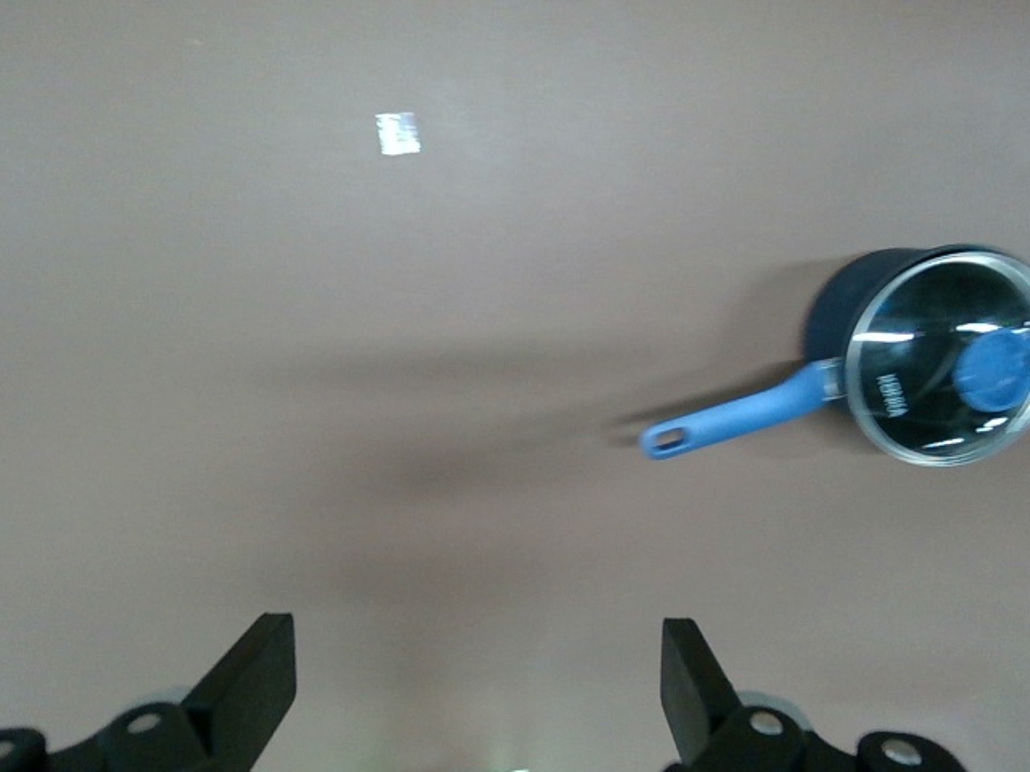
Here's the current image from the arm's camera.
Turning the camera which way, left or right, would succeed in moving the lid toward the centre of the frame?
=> right
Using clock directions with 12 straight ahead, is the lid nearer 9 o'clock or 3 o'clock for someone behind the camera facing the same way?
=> 3 o'clock
